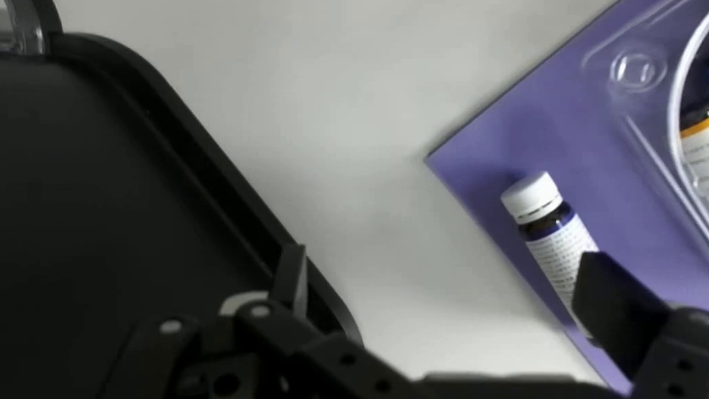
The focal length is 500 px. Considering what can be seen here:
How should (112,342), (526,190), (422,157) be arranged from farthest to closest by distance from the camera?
(422,157) > (526,190) > (112,342)

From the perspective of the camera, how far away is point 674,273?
8.53 inches

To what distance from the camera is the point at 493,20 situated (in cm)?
21.7

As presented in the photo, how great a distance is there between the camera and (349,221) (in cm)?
25.1

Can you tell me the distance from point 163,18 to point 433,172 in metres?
0.154

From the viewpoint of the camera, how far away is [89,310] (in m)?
0.172

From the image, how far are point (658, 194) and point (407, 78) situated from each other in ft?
0.388

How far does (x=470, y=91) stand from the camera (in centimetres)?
22.5

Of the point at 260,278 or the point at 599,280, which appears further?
the point at 260,278

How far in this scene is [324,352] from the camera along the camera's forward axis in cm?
9.3

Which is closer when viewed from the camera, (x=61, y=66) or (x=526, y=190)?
(x=526, y=190)

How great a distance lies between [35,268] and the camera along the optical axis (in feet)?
0.547

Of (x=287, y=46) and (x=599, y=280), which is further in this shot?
(x=287, y=46)

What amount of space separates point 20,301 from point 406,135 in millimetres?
164

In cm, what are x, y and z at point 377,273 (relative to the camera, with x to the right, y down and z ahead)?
(1.2, 3.8, 25.4)

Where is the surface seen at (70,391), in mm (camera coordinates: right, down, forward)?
(-88, 59, 153)

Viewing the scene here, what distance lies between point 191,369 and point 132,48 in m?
0.208

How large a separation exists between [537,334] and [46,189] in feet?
0.724

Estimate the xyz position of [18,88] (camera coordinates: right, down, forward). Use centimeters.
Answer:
(-14.1, -4.6, 21.0)

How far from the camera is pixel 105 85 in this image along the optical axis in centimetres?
24.7

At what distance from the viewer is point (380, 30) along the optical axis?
228 mm

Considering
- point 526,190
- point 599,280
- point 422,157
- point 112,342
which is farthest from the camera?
point 422,157

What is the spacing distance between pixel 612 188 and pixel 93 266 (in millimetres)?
212
